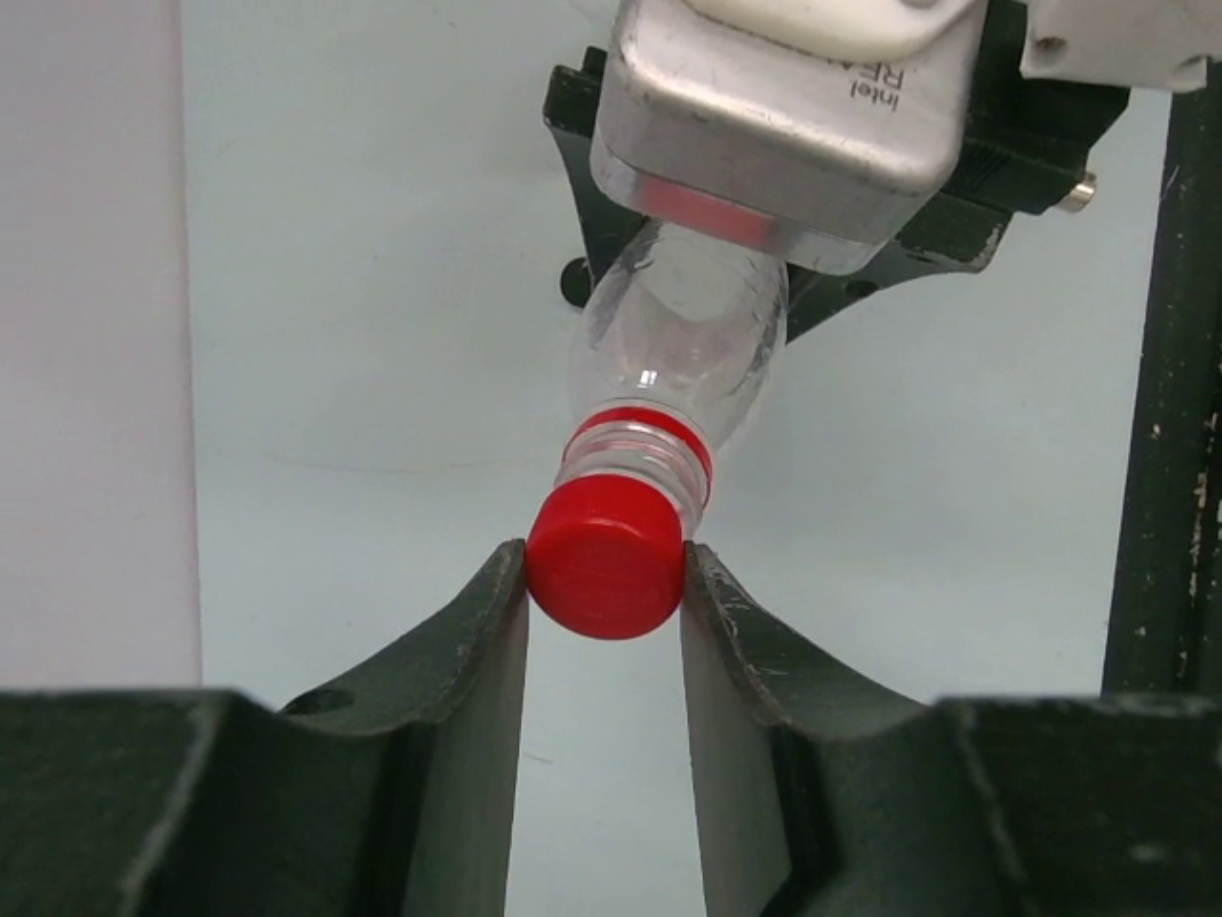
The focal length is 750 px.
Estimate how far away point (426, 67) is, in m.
0.502
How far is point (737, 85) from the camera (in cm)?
8.5
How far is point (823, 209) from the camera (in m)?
0.096
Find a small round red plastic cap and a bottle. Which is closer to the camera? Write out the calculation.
Small round red plastic cap: at (604, 545), depth ≈ 13.3 cm
Bottle: at (680, 339), depth ≈ 17.0 cm
Comparison: 13.3 < 17.0
Closer: small round red plastic cap
